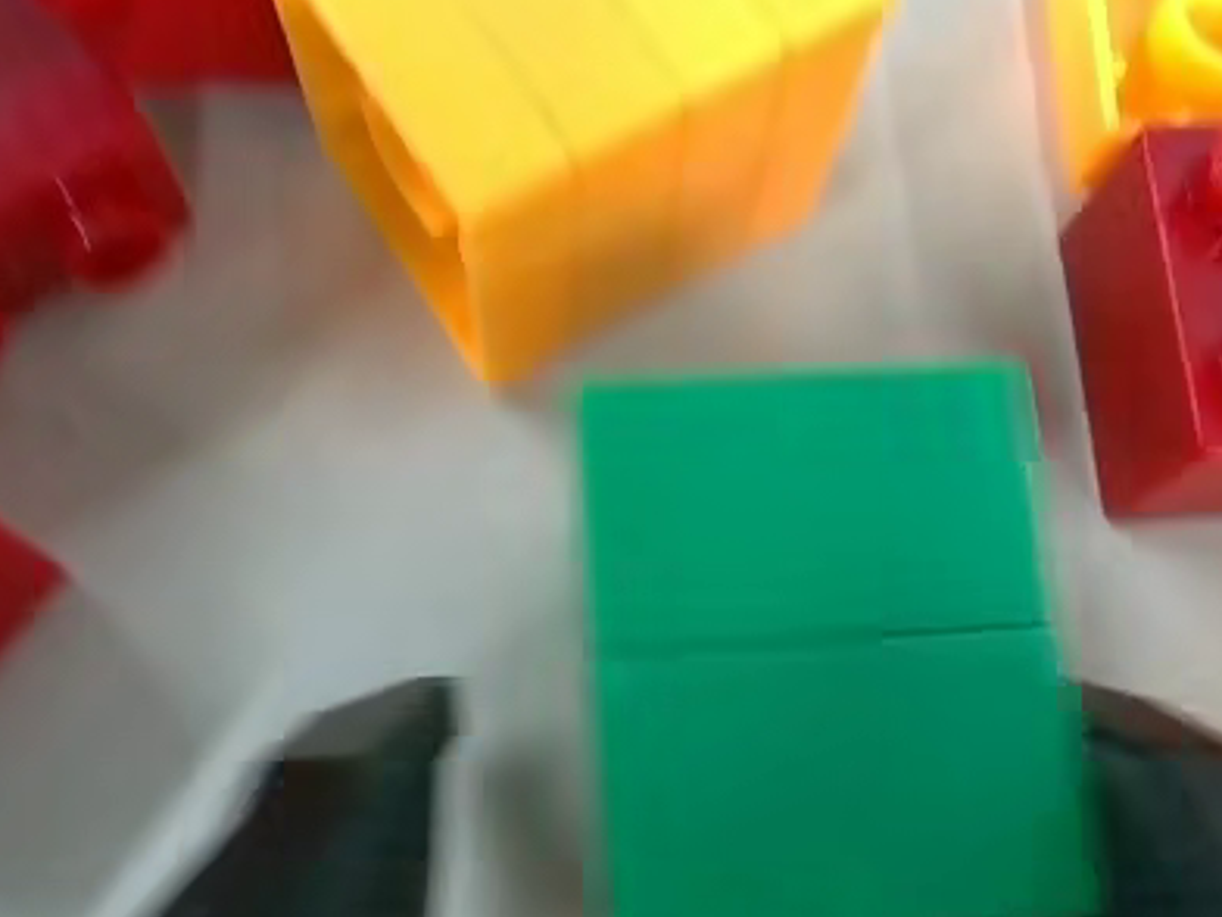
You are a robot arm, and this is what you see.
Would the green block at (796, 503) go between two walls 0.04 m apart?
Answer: yep
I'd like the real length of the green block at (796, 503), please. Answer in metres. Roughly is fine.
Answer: 0.03 m
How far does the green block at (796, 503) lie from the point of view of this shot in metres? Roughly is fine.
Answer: 0.09 m
